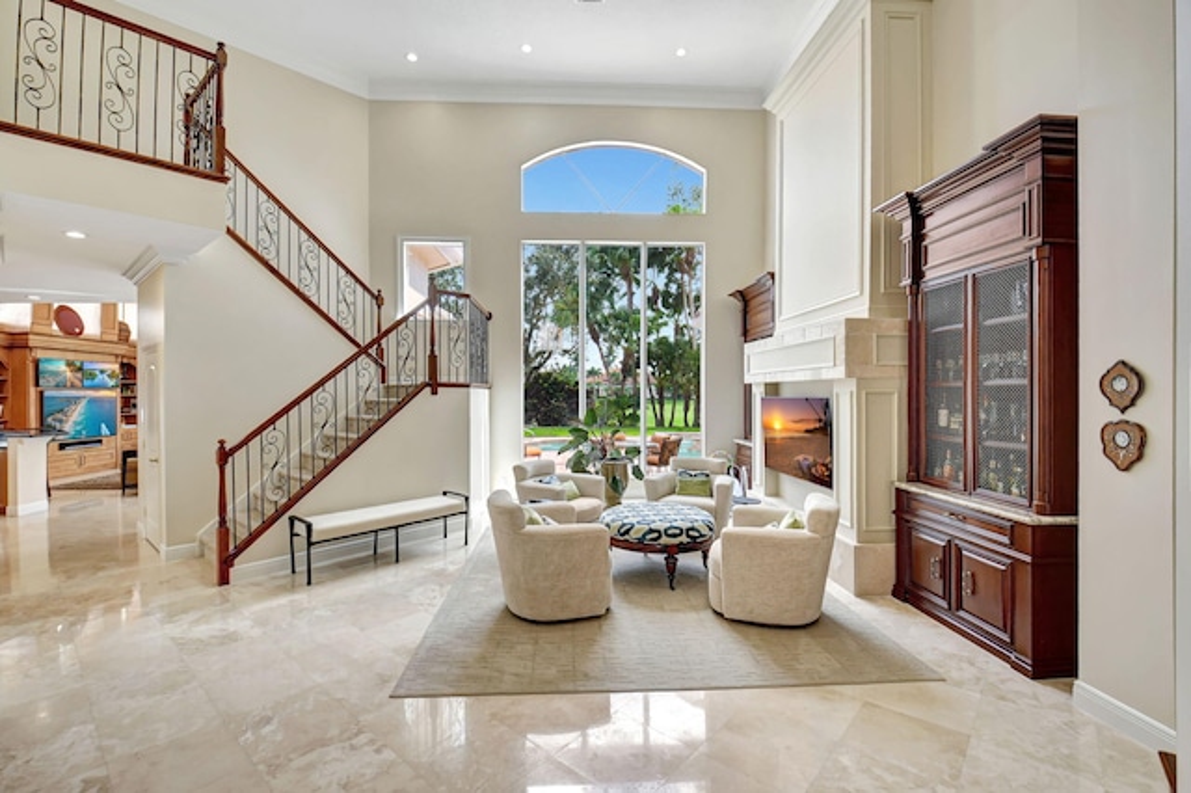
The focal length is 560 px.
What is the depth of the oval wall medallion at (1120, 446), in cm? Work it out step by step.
Edge pixels: (1123, 419), (1123, 472)
True span: about 25.7 cm
Apparent span = 472 - 419 = 53 px
Distance from the camera = focal length * true span / apparent span = 560 * 25.7 / 53 = 271.5 cm
